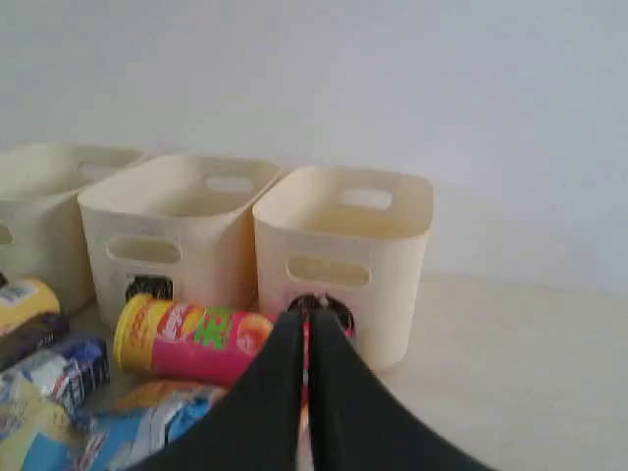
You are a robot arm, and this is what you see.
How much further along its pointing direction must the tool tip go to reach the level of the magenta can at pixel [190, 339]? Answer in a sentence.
The axial distance from the jaws to the magenta can at pixel [190, 339] is 26.4 cm.
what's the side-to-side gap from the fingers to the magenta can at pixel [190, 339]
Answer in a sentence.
Measured sideways from the fingers, the position of the magenta can at pixel [190, 339] is 10.4 cm left.
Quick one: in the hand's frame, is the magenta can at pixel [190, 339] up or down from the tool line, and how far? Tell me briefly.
It's 18.0 cm down in the gripper's frame.
